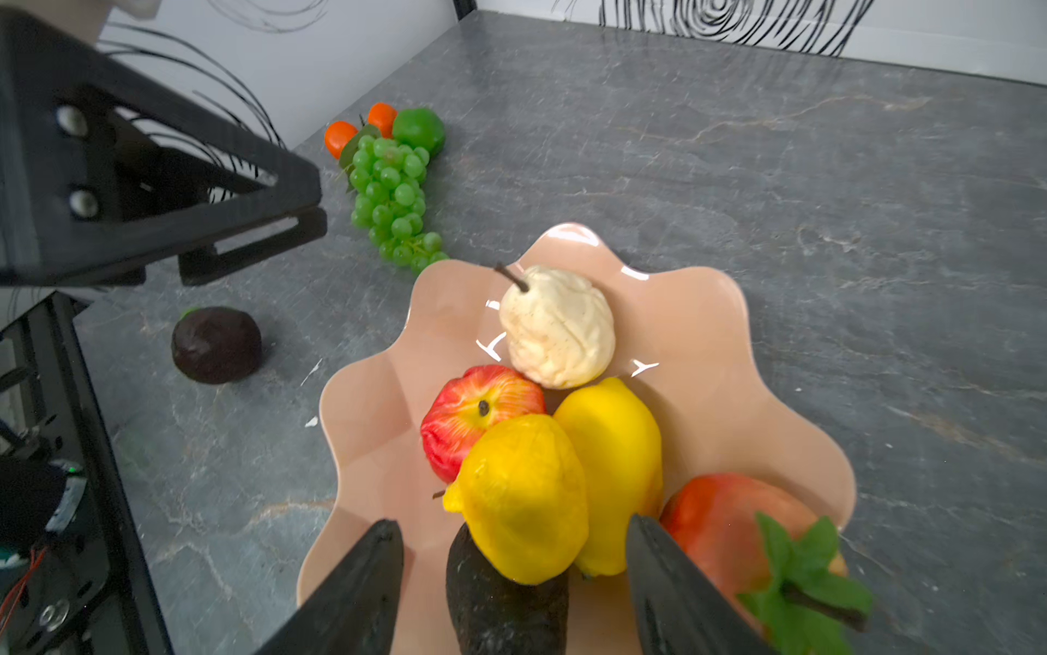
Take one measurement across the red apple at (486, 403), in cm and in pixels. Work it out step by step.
True span: about 6.1 cm
Endpoints: (425, 450), (523, 376)
Span in the image = sqrt((523 - 425)^2 + (450 - 376)^2) = 123 px
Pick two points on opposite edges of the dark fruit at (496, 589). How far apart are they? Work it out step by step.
True span: about 5.0 cm
Endpoints: (446, 589), (567, 589)
Span in the image = 567 - 446 = 121 px
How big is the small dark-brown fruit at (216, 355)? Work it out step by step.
True span: about 5.9 cm
Endpoints: (216, 307), (216, 383)
Span in the image = 383 - 307 = 76 px
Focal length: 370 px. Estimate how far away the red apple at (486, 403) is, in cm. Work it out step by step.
Depth = focal length * true span / span in the image = 370 * 6.1 / 123 = 18.3 cm
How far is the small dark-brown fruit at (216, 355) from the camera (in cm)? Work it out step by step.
Depth = focal length * true span / span in the image = 370 * 5.9 / 76 = 28.7 cm
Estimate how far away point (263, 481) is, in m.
0.27
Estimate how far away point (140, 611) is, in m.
0.24
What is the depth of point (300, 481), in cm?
26.5
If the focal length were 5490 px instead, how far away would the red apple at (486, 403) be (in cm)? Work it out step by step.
Depth = focal length * true span / span in the image = 5490 * 6.1 / 123 = 272.3 cm
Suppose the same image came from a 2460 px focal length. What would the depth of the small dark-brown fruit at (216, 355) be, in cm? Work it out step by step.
Depth = focal length * true span / span in the image = 2460 * 5.9 / 76 = 191.0 cm
